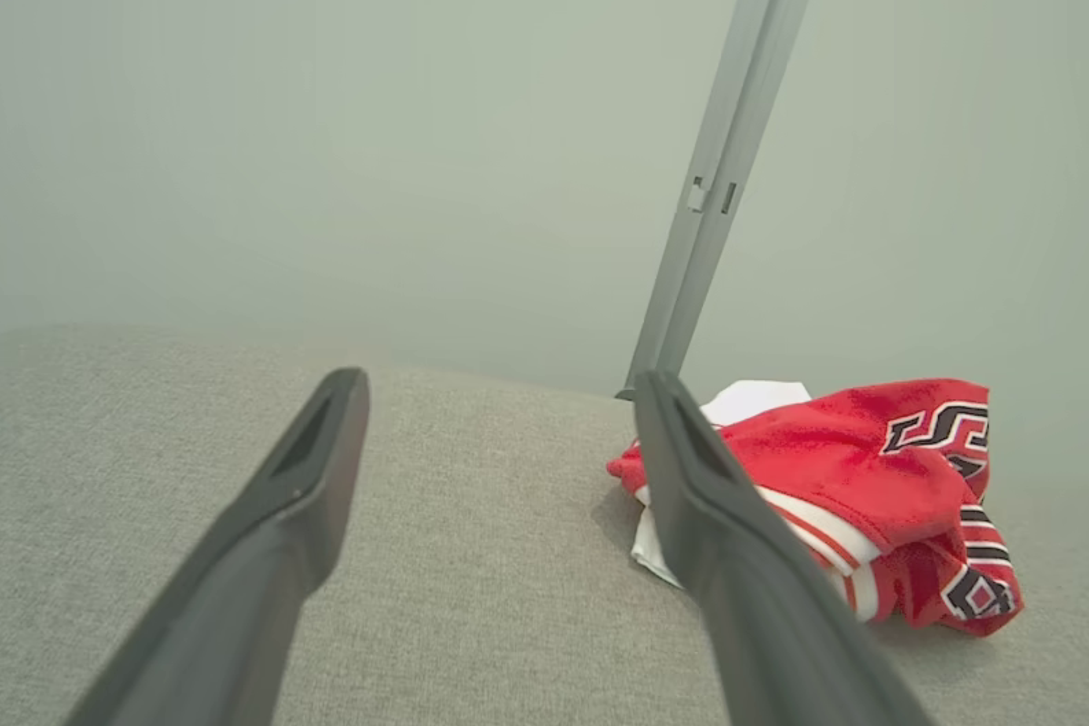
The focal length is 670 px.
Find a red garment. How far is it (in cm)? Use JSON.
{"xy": [867, 461], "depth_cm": 31.5}
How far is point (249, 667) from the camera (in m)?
0.067
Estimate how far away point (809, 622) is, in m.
0.067
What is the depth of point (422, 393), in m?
0.467
